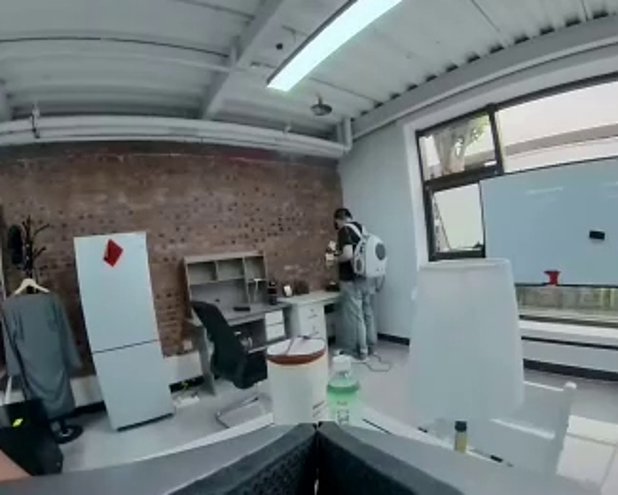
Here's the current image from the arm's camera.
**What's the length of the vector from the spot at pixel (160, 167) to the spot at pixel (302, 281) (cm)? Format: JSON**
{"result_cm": 207.6}

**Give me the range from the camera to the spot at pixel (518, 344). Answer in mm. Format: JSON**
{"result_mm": 266}

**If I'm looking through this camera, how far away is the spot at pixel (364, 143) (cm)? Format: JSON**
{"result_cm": 363.1}

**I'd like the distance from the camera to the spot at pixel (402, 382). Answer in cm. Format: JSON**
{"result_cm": 235.2}

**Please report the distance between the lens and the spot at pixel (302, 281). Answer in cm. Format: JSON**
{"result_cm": 357.8}

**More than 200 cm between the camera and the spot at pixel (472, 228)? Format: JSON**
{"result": true}

